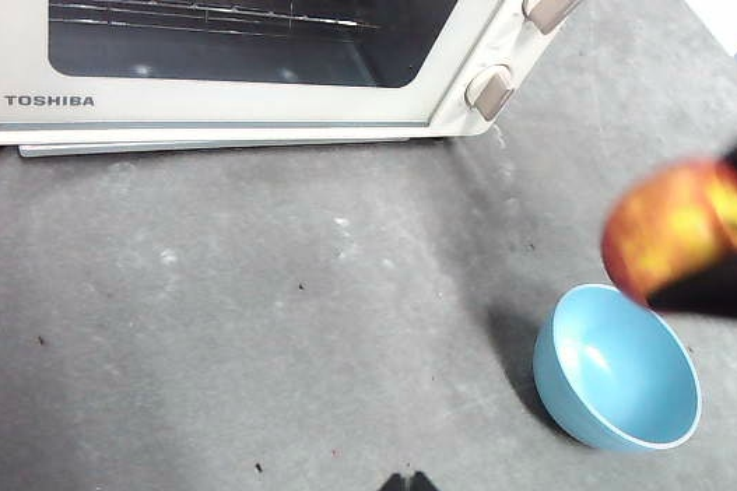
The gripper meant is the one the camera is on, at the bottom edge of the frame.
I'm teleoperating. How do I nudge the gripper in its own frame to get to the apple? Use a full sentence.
Move the gripper 0.13 metres to the right, 0.02 metres up and 0.18 metres forward.
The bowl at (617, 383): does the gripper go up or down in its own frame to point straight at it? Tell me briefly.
It's down in the gripper's frame.
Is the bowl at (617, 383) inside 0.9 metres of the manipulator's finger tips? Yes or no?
Yes.
